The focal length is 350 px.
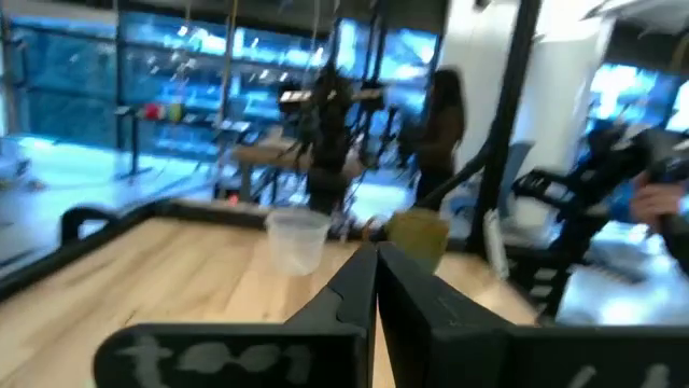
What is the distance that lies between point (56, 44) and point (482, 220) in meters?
5.17

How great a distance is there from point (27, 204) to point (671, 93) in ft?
21.58

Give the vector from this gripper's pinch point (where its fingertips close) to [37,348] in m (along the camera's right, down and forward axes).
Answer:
(-0.317, 0.130, 0.232)

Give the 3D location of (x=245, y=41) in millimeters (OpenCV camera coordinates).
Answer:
(-1205, -1862, 4125)

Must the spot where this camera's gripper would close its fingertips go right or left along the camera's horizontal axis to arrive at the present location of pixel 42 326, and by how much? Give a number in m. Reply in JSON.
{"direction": "left", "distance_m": 0.339}

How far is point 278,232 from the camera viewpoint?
560 mm

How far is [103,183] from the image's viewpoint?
3.70m

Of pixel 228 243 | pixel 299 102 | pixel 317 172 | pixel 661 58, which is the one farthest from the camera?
pixel 661 58

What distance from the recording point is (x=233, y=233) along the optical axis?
715 millimetres

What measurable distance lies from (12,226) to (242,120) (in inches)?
95.74

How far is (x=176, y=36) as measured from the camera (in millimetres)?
4045

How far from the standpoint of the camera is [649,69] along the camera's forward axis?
3.89 metres

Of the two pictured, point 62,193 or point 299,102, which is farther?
point 62,193

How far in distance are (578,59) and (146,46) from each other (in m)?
4.86

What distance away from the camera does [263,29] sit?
13.499 ft

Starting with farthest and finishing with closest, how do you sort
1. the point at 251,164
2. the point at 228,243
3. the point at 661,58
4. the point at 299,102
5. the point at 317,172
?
the point at 661,58 > the point at 251,164 > the point at 317,172 > the point at 228,243 > the point at 299,102

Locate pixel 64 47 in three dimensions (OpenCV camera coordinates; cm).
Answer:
(-327.1, -173.4, 398.3)

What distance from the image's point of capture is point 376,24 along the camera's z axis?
13.551ft

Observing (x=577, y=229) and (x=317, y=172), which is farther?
(x=577, y=229)

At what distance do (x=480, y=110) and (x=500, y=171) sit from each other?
379.8 cm

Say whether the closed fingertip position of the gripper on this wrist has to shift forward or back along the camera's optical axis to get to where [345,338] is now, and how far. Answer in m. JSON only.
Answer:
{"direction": "back", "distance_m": 0.075}

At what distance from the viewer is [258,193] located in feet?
9.71

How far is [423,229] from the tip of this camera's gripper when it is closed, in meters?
0.47

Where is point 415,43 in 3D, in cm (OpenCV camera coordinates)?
(81.3, -185.6, 417.4)

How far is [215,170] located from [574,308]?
400.1 centimetres

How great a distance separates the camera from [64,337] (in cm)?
36.2

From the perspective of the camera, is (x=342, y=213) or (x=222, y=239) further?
(x=342, y=213)
